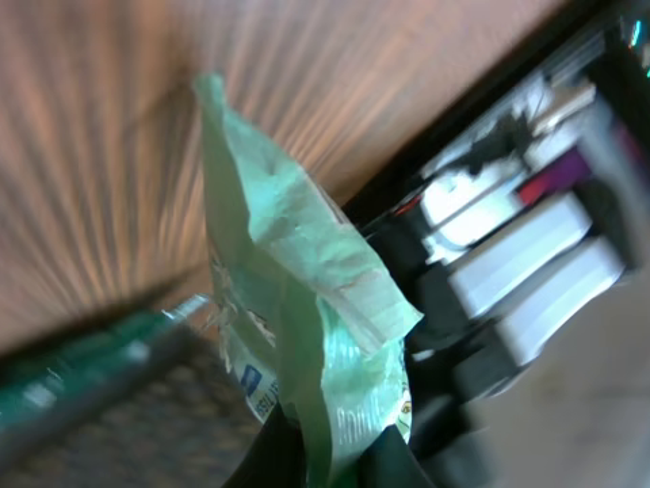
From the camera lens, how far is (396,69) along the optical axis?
5.92 inches

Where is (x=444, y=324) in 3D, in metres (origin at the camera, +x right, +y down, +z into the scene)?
(0.107, 0.072, 0.390)

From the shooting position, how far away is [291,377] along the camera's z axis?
7.1 cm

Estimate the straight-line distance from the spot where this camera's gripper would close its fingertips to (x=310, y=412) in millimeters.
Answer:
30

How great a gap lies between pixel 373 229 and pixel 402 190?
0.06 meters

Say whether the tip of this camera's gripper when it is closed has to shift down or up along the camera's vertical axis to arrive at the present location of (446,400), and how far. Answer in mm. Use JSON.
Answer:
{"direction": "down", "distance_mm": 107}

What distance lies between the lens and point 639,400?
7.630 ft

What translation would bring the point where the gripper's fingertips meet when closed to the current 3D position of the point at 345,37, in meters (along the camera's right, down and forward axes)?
(0.003, -0.084, 0.010)

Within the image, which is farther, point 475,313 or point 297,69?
point 475,313

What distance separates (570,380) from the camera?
245.3cm

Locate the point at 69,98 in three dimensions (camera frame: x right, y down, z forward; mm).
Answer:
(-39, -22, 67)

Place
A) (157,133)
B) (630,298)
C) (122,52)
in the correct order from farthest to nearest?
(630,298), (157,133), (122,52)

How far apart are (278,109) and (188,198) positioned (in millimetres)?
43

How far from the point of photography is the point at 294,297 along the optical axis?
0.07 metres

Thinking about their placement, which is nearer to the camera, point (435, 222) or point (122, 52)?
point (122, 52)

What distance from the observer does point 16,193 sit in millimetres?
81

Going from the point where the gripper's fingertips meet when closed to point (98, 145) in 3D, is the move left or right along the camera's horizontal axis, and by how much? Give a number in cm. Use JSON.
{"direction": "left", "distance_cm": 4.5}

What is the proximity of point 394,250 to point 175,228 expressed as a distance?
10.42 inches

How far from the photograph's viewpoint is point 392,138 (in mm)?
259

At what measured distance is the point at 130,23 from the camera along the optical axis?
0.06 meters

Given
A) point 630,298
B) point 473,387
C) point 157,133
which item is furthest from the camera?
point 630,298

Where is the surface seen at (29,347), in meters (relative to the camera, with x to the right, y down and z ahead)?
(-0.124, 0.044, 0.186)

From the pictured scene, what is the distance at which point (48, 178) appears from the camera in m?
0.08

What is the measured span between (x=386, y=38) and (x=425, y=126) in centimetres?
18.1

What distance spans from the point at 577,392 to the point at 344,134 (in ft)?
9.22

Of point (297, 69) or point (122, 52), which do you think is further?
point (297, 69)
